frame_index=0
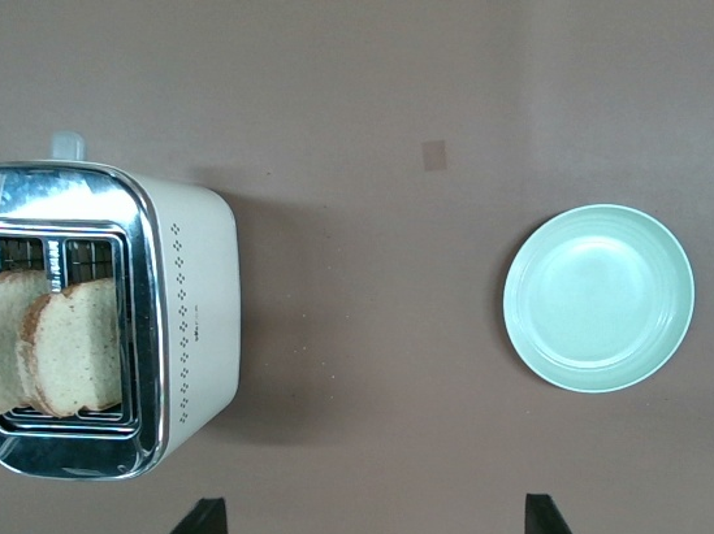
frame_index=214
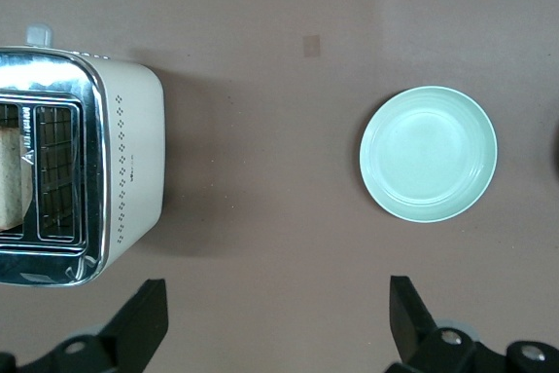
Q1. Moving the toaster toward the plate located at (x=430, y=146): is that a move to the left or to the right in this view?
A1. Right.

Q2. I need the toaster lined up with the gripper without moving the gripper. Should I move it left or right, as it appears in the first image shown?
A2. Right.

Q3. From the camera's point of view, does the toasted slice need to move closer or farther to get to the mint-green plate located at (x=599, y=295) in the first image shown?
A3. Farther.

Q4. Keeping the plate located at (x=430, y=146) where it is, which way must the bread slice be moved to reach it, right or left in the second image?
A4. Right.

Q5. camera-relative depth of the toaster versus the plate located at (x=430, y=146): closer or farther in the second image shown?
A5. Closer.

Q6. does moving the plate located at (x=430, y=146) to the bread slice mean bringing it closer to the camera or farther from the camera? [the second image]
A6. Closer.

